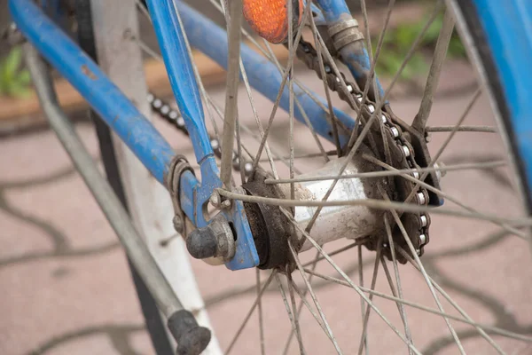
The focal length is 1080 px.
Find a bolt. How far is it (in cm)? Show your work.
Position in the image: (212, 240)
Edges: (186, 248), (232, 233)
Apparent size = √((232 − 186)² + (248 − 233)²) = 48 px
Physical size ≈ 2.3 cm
Depth = focal length × physical size ÷ apparent size = 1080 × 2.3 ÷ 48 = 51.8 cm
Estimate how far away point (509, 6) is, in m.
0.391
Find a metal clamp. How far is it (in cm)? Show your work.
Position in the image: (175, 188)
Edges: (177, 154), (177, 232)
Apparent size = 232 − 154 = 78 px
Physical size ≈ 3.9 cm
Depth = focal length × physical size ÷ apparent size = 1080 × 3.9 ÷ 78 = 54.0 cm
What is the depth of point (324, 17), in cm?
54.7
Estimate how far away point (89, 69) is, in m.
0.623
